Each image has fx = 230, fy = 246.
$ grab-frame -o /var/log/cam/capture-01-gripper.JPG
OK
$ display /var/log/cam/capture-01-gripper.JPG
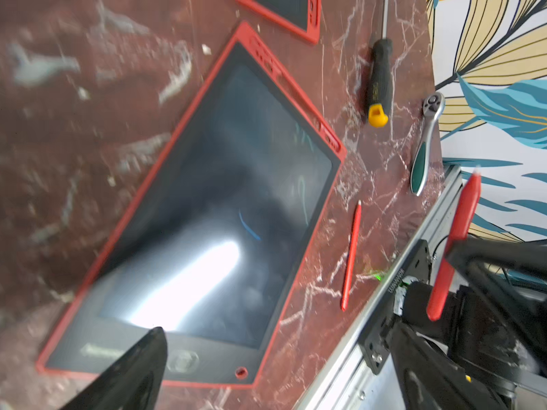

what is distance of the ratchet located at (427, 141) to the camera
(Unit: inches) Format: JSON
{"estimate_in": 13.1}
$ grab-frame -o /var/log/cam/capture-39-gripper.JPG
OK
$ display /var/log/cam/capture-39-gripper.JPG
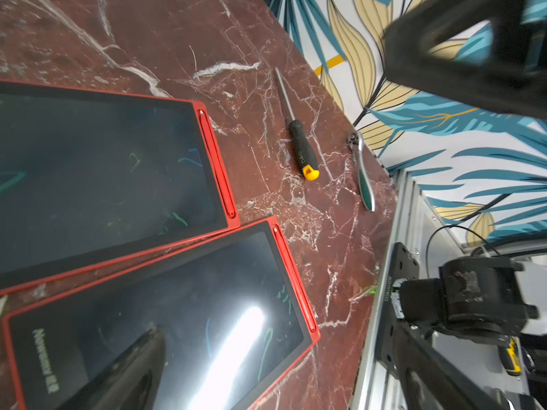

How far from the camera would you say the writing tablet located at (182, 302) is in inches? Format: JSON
{"estimate_in": 7.8}
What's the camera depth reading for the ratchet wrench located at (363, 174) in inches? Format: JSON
{"estimate_in": 16.1}
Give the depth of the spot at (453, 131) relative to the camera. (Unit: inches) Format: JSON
{"estimate_in": 18.2}
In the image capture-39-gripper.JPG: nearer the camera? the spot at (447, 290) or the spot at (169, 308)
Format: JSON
{"estimate": "spot at (169, 308)"}
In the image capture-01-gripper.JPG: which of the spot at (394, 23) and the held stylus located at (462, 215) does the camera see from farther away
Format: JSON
{"estimate": "spot at (394, 23)"}
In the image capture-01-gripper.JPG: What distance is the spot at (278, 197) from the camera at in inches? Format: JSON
{"estimate_in": 7.6}
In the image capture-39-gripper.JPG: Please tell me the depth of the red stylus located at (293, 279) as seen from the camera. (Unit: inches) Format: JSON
{"estimate_in": 10.6}
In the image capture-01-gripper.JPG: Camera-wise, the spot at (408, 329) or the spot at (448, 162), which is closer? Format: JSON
{"estimate": "spot at (408, 329)"}
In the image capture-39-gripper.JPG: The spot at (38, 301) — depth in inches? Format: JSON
{"estimate_in": 6.0}
